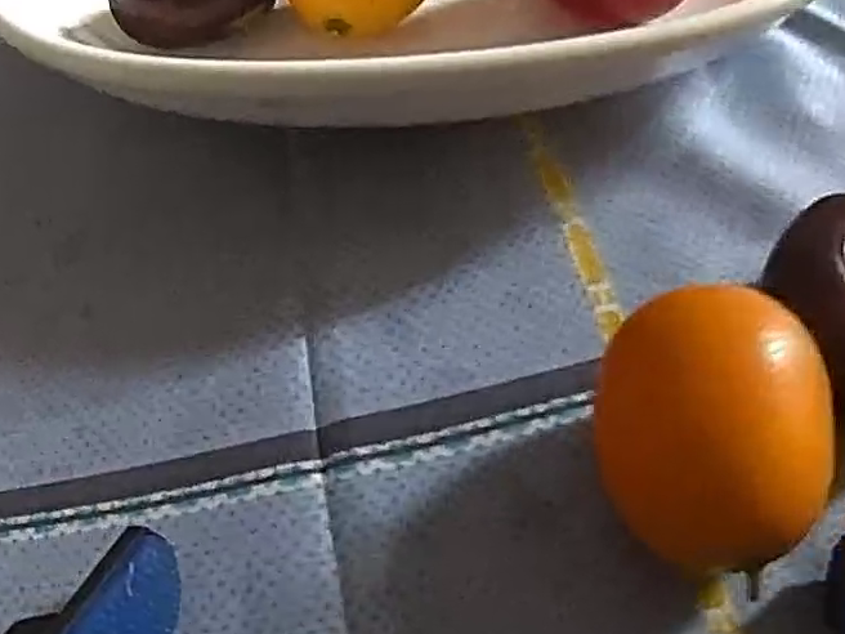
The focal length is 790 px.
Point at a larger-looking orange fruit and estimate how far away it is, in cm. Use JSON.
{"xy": [711, 427], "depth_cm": 9.4}
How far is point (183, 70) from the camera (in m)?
0.123
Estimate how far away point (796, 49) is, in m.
0.187
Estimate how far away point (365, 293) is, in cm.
14.4
